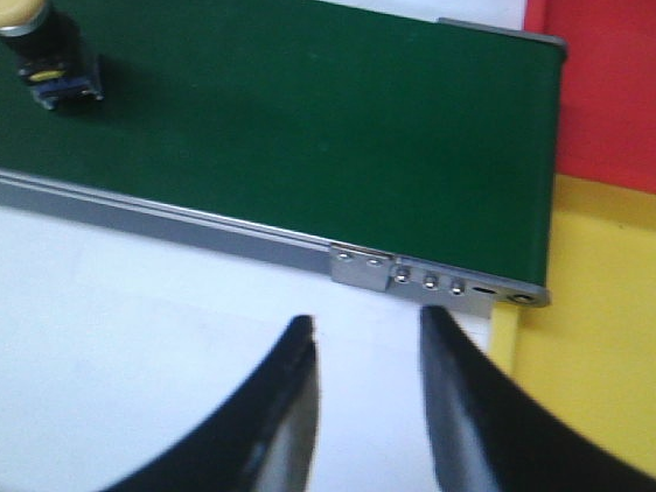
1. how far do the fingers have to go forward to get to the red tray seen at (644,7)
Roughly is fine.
approx. 0.37m
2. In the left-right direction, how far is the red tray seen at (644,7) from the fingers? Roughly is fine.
0.21m to the right
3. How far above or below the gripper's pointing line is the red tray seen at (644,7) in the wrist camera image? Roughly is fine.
0.05m up
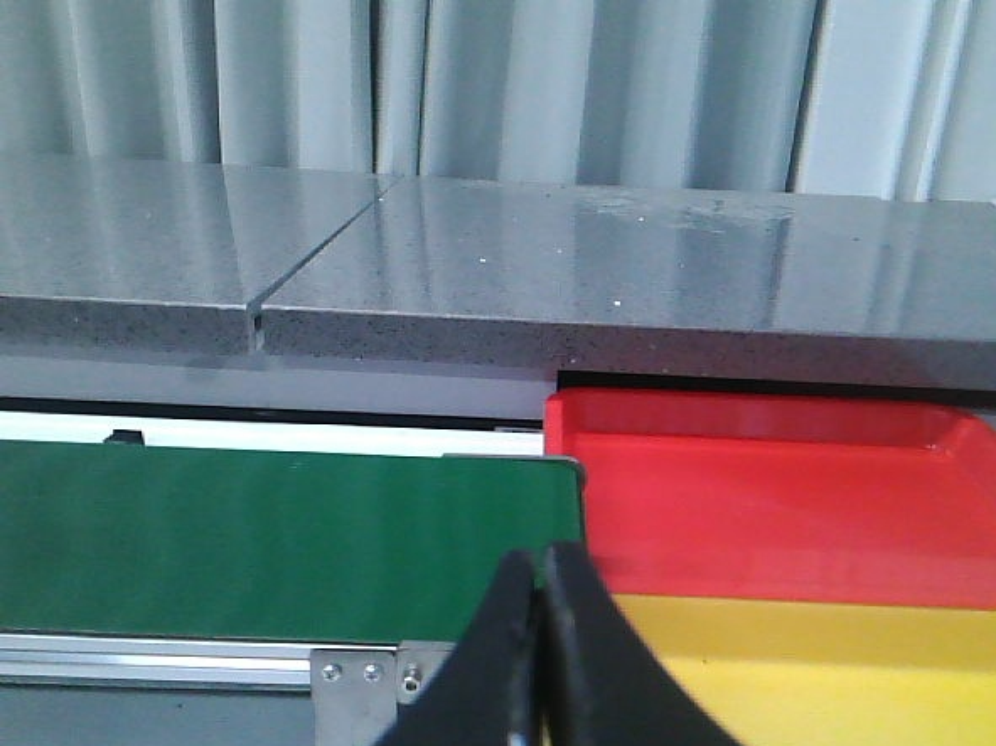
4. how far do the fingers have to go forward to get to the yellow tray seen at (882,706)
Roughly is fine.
approx. 0.21m
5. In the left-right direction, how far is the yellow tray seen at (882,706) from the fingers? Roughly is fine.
0.16m to the right
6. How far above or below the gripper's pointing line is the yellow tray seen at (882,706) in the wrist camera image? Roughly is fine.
0.20m down
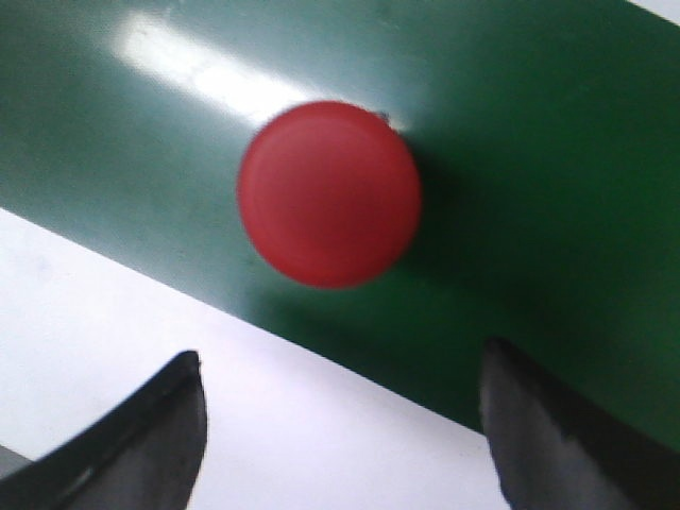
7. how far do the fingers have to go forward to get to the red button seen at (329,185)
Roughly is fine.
approx. 0.01m
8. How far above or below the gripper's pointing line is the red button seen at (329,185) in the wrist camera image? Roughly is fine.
0.04m up
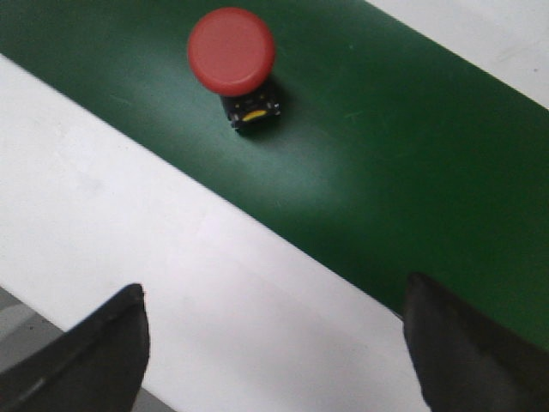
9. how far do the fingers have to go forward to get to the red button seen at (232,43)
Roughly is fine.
approx. 0.09m
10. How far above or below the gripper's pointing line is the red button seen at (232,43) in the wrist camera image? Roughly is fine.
0.07m up
